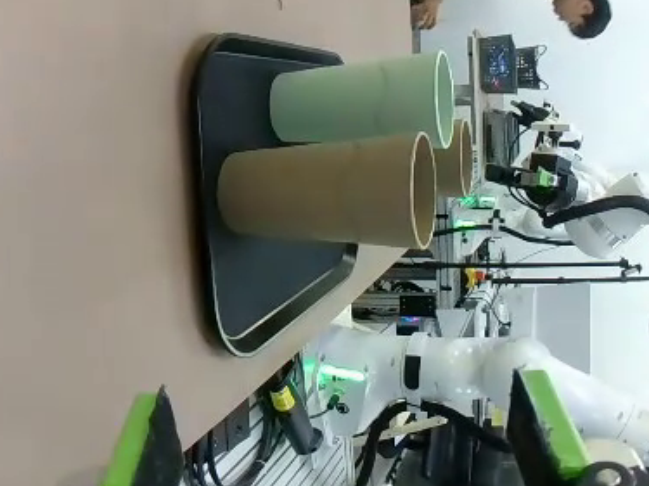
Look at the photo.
I'm about to grab the tan cup at (x=366, y=189). How wide is it (centimeters)? Number only.

6.9

Estimate the actual length of the tan cup at (x=366, y=189). I need it in centimeters. Number only.

17.0

Of the two, the tan cup at (x=366, y=189) and the black tray at (x=262, y=282), which one is farther back?

black tray

